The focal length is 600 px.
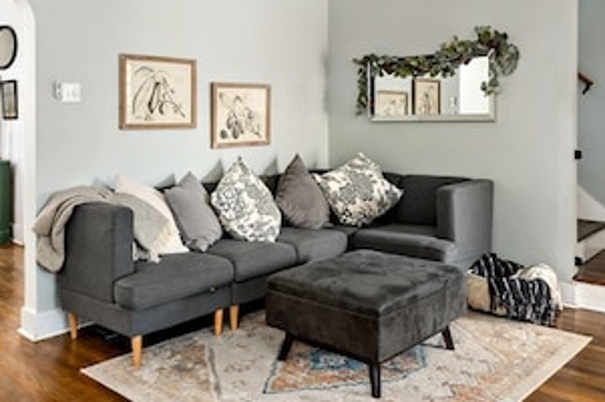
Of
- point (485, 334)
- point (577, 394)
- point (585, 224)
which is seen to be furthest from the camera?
point (585, 224)

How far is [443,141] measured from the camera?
497cm

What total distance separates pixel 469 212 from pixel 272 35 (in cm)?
216

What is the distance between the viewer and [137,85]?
3.96m

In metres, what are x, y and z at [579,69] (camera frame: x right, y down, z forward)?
(2.42, -1.19, 5.49)

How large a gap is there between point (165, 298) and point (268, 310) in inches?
21.5

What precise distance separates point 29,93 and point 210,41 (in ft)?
4.99

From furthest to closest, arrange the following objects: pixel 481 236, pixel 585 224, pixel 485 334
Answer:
pixel 585 224 → pixel 481 236 → pixel 485 334

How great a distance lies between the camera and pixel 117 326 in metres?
3.16

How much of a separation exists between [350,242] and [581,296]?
1583 millimetres

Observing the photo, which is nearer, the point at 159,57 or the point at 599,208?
the point at 159,57

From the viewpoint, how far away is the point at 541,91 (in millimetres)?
4430

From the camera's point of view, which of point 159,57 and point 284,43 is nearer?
point 159,57

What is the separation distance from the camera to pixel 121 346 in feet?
11.3

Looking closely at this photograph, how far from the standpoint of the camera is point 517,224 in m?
4.62

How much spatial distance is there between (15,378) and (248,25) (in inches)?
123

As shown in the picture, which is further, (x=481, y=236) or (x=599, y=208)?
(x=599, y=208)

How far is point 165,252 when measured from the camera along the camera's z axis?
11.5ft

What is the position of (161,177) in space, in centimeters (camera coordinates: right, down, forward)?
(-102, -17, 422)

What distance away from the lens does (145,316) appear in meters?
3.14

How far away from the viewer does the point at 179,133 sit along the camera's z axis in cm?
432

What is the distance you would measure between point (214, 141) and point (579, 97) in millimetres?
3287

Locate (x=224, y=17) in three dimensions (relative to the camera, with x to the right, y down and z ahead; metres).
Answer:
(-0.63, -1.46, 4.57)
